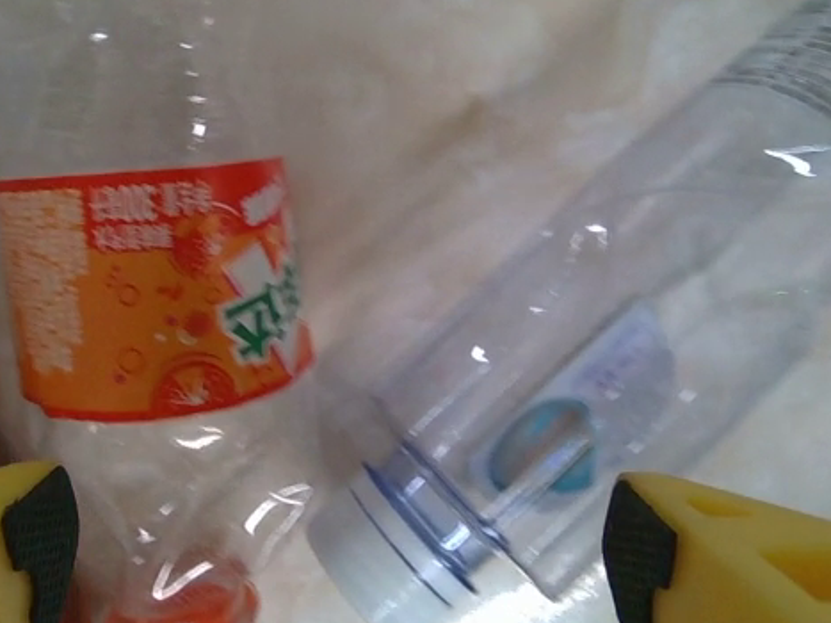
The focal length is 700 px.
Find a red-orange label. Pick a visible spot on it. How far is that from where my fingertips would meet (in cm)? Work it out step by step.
Where the fingertips would meet: at (341, 501), depth ≈ 9.4 cm
Red-orange label: at (155, 280), depth ≈ 11.1 cm
Ahead = object depth - fingertip depth = 11.1 - 9.4 = 1.7 cm
Right of the fingertips ≈ -2.9 cm
Down from the fingertips ≈ -2.9 cm
Total distance = sqrt(ahead^2 + right^2 + down^2) = sqrt(1.7^2 + (-2.9)^2 + (-2.9)^2) = 4.4 cm
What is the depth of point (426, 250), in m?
0.175
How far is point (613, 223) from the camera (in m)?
0.144
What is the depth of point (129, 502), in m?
0.123
